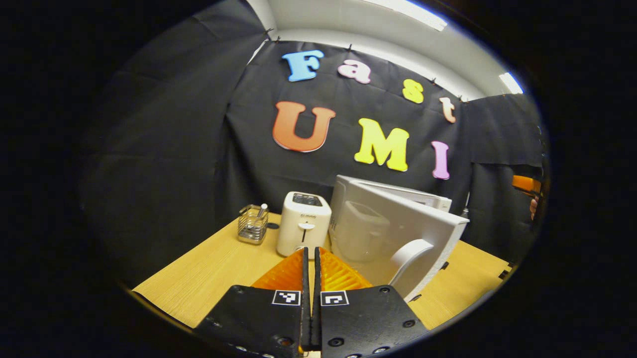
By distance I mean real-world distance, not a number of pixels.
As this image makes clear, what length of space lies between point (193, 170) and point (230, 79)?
0.531 m

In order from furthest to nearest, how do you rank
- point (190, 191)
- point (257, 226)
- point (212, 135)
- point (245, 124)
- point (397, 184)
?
point (397, 184), point (245, 124), point (212, 135), point (190, 191), point (257, 226)

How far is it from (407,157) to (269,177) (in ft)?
2.513

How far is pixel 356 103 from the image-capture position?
774mm

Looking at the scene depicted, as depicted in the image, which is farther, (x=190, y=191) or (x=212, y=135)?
(x=212, y=135)

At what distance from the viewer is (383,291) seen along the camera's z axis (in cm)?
6.3

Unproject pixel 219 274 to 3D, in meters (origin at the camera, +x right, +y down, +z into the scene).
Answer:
(-0.187, 0.204, 0.215)

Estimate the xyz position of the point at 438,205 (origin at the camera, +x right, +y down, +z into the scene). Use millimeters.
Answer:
(404, 91, 409)

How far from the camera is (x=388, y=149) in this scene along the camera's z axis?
799 mm

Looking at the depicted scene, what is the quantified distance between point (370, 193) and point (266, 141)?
1.945 feet

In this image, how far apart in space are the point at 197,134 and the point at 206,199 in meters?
0.345

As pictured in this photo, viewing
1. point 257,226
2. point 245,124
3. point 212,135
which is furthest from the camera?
point 245,124

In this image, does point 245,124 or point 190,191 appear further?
point 245,124

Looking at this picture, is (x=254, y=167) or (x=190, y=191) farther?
(x=254, y=167)

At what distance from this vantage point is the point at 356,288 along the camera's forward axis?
0.245 ft

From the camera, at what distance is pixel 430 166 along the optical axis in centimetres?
79.6

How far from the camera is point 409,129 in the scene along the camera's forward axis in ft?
2.655

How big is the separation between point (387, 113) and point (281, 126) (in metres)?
0.620

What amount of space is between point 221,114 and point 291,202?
61.3 cm

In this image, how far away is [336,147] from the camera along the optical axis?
768mm

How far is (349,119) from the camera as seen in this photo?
0.774 m

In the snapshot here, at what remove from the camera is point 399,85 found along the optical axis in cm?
79.0

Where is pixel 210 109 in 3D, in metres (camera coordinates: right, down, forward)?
(-0.467, -0.364, 0.520)
